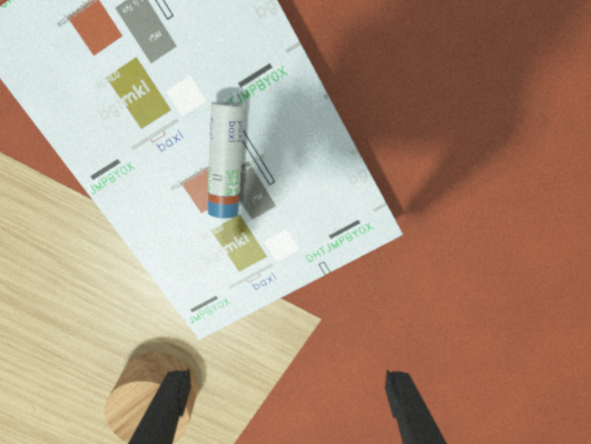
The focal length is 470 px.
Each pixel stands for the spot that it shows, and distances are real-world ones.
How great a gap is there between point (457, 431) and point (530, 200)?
149mm

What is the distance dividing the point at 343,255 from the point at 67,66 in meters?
0.15

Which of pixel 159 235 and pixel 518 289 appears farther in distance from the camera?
pixel 518 289

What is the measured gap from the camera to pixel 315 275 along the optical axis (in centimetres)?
23.5

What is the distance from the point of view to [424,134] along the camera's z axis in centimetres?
22.7

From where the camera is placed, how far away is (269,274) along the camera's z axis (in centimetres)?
23.5

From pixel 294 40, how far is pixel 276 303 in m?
0.14

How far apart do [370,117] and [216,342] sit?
14.9 cm

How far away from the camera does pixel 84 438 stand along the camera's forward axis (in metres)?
0.29

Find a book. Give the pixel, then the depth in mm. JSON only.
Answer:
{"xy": [148, 119], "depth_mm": 209}

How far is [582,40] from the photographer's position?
0.21 metres

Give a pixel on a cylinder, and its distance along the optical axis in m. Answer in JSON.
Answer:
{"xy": [141, 391], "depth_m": 0.245}

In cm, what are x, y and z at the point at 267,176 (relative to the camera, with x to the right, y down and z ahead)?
(-1.3, -2.1, 21.8)

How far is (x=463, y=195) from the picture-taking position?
0.24 meters

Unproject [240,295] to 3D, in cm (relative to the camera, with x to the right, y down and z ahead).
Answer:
(-2.8, 3.8, 23.9)

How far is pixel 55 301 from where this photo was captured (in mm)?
256

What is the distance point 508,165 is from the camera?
23.2 cm

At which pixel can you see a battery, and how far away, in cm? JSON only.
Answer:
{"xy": [225, 158], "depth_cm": 20.1}
